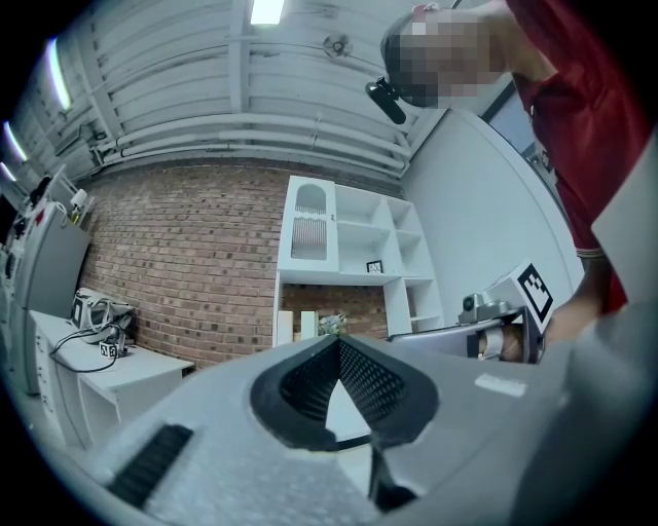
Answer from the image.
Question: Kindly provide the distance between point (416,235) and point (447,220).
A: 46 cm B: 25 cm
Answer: A

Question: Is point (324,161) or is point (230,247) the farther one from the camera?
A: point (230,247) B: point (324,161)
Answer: B

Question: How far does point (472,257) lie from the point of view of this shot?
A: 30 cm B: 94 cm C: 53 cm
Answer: B

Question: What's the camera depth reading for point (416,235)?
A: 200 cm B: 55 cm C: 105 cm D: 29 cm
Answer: C

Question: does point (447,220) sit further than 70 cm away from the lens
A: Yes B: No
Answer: A

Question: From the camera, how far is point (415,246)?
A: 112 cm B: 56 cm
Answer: A

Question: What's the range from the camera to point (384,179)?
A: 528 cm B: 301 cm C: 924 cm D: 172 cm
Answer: D

